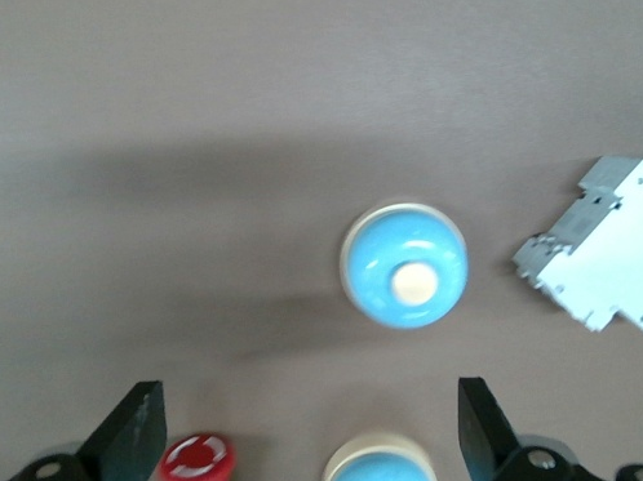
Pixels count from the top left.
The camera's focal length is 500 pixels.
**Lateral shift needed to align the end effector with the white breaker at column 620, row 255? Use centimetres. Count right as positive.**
+14.0

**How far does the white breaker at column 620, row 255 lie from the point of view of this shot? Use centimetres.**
23.1

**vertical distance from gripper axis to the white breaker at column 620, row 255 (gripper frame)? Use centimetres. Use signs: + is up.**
+2.8

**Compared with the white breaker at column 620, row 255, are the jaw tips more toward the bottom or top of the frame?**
bottom

